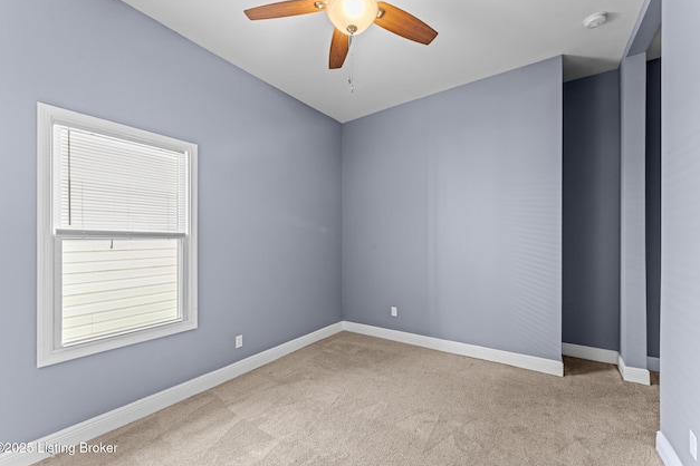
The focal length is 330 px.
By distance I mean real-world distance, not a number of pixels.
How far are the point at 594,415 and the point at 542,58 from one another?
114 inches

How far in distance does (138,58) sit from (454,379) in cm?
350

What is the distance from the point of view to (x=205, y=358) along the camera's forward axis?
2.76 metres

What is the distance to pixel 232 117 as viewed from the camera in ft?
9.85

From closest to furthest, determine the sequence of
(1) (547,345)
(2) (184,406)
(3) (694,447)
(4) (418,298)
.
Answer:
(3) (694,447)
(2) (184,406)
(1) (547,345)
(4) (418,298)

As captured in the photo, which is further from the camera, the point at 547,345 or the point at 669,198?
the point at 547,345

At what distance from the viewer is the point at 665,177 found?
182 centimetres

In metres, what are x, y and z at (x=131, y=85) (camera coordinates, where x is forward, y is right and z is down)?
(2.29, -1.51, -1.02)

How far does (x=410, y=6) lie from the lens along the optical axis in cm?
229

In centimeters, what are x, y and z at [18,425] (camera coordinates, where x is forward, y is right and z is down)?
(179, -178, 104)

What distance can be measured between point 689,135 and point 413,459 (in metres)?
2.13

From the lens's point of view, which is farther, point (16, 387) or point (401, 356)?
point (401, 356)

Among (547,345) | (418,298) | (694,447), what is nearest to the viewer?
(694,447)

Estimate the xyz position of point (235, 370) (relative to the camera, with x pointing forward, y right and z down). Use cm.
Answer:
(295, -102, 122)

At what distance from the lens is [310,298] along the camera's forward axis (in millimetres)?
3933

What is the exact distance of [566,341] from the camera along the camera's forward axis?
135 inches

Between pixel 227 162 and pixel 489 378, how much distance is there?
117 inches

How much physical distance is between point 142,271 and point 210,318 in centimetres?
67

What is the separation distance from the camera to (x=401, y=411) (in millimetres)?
2372

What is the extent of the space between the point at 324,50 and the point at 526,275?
2716mm

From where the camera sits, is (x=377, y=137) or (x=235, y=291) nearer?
(x=235, y=291)

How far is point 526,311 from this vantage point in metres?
3.12

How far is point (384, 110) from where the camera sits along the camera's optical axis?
4.10 meters
